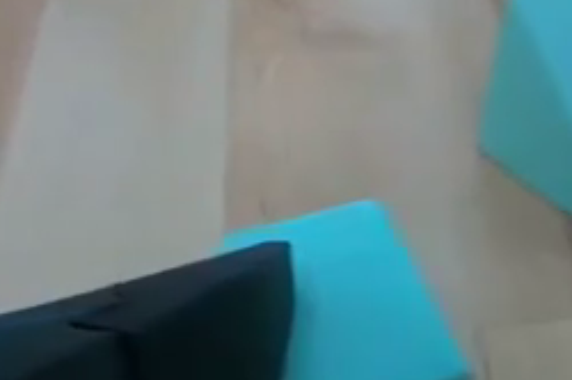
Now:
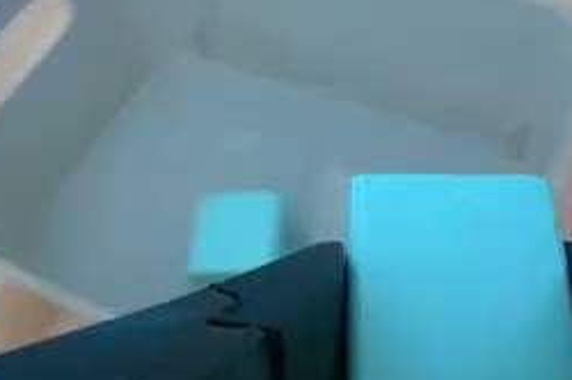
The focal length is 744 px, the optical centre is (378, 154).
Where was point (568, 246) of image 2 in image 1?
on the gripper
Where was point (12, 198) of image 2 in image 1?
out of view
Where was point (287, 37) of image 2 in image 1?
out of view
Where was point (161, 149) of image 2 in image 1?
out of view
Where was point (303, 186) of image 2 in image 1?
out of view
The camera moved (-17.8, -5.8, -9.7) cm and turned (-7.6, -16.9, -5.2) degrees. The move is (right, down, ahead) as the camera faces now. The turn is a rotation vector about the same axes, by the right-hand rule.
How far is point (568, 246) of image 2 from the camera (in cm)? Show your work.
In image 1: it moves with the camera, so can't triangulate
Depth ≈ 10.4 cm
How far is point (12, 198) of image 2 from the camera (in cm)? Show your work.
In image 1: out of view, so can't triangulate
Depth ≈ 27.6 cm
